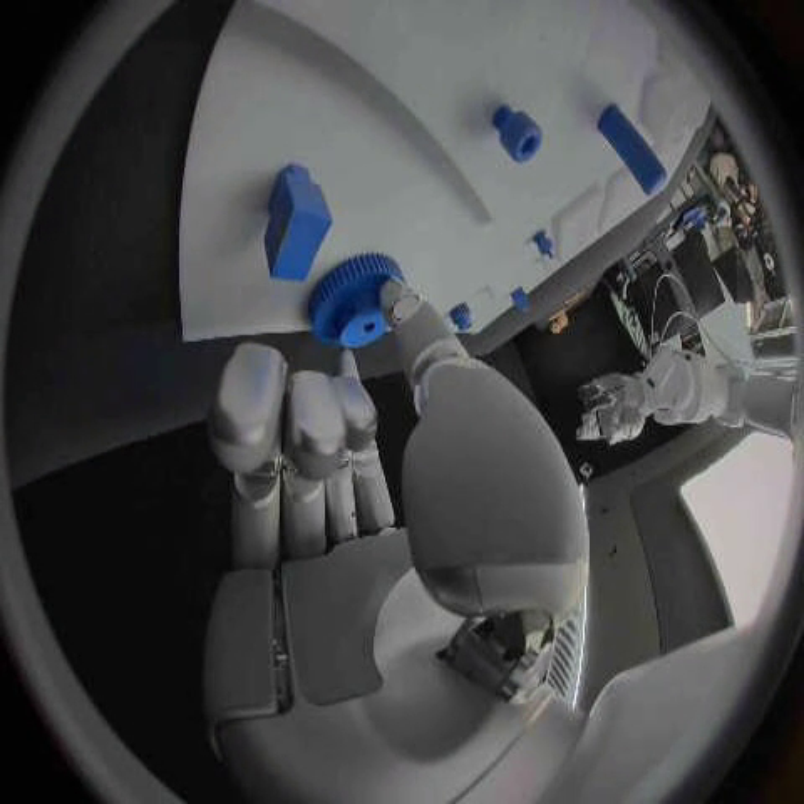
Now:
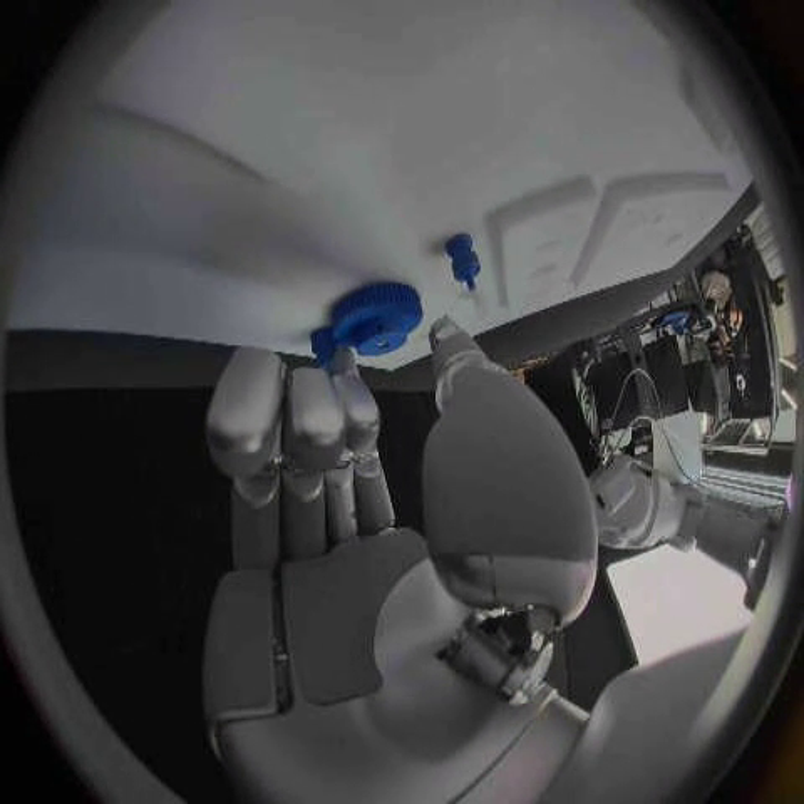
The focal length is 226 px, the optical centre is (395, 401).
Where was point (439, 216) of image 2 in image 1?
[533, 226]
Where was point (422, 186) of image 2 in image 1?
[530, 217]
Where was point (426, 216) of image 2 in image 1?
[528, 228]
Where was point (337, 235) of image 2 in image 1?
[492, 246]
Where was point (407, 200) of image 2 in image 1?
[523, 224]
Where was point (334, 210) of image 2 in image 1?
[496, 235]
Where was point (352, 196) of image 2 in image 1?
[505, 228]
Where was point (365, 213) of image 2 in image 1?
[506, 234]
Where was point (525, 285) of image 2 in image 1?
[570, 243]
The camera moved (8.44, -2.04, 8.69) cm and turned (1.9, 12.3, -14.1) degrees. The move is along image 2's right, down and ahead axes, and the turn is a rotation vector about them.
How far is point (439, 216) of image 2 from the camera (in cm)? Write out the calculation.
Match in image 1: (533, 226)
Lens distortion: too large to triangulate
Depth by eye ≈ 8.1 cm
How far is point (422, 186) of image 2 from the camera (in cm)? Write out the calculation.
Match in image 1: (530, 217)
Lens distortion: too large to triangulate
Depth by eye ≈ 6.6 cm
